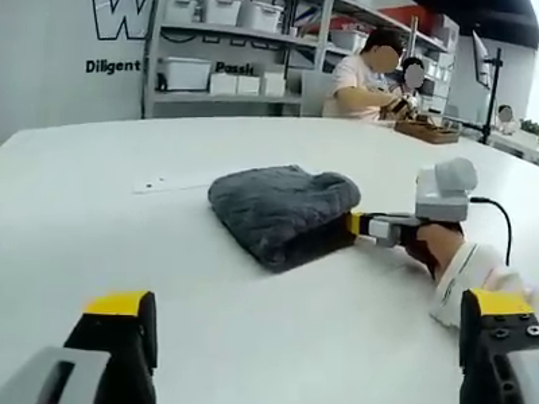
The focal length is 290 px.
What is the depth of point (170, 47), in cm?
226.0
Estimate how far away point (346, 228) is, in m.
0.418
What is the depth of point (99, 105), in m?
2.029
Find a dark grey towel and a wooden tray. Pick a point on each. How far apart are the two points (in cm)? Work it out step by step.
Dark grey towel: at (283, 213), depth ≈ 32.0 cm
Wooden tray: at (427, 132), depth ≈ 129.6 cm
Offset in the image plane ≈ 66.3 cm
Depth offset = 129.6 − 32.0 = 97.6 cm
Straight-line distance = √(offset in the image plane² + depth offset²) = √(66.3² + 97.6²) = 118.0 cm
